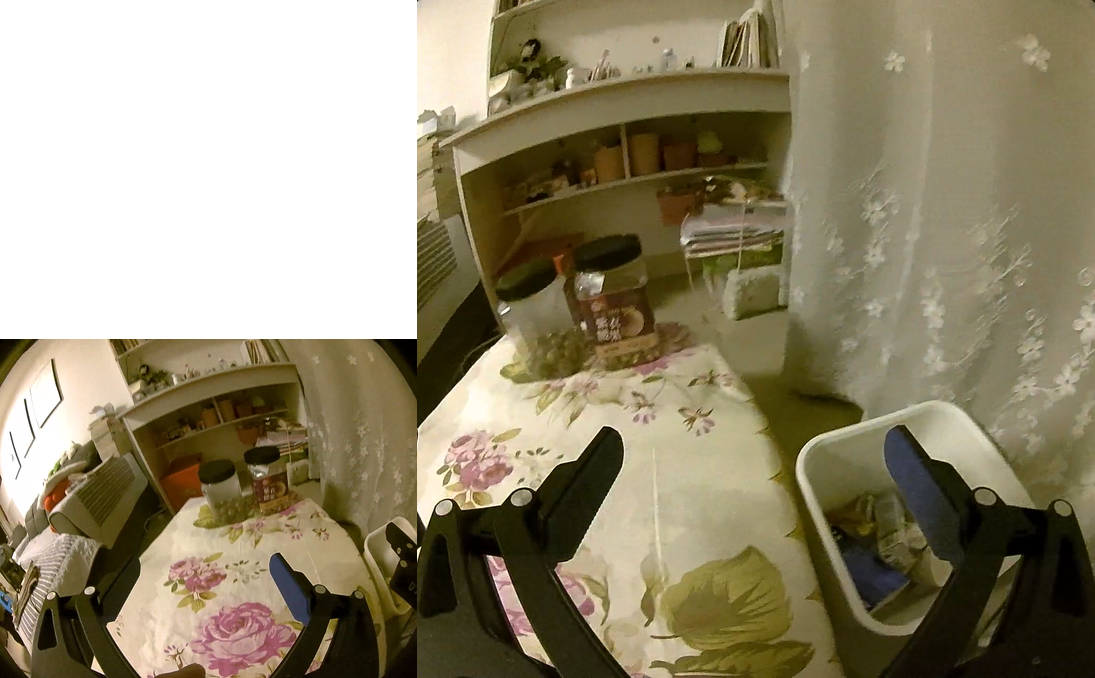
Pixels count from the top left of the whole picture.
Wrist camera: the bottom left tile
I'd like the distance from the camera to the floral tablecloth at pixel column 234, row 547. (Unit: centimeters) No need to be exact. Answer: 38
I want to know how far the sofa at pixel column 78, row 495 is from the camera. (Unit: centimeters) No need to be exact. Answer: 55
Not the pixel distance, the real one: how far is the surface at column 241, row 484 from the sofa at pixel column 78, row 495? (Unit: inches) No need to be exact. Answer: 41
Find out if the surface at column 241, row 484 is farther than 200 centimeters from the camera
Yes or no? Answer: No
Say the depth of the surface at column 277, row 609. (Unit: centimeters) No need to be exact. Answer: 22
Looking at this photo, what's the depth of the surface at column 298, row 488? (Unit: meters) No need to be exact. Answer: 0.86
